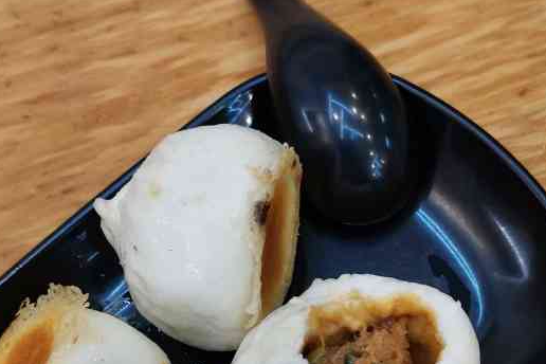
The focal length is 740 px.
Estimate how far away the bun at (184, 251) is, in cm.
22.4
